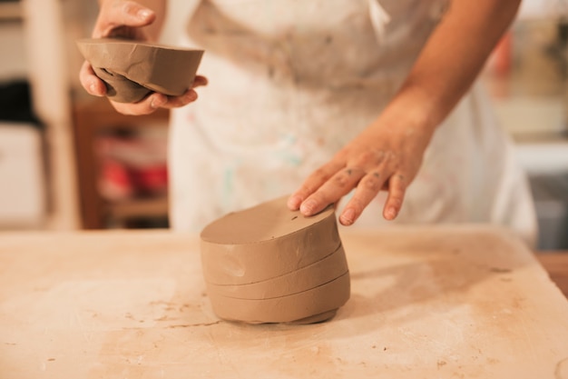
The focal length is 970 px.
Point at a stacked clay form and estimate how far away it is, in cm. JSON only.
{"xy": [275, 264], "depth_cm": 105.3}
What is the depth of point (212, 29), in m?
1.420
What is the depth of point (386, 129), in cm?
118.6
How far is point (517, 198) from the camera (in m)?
1.544
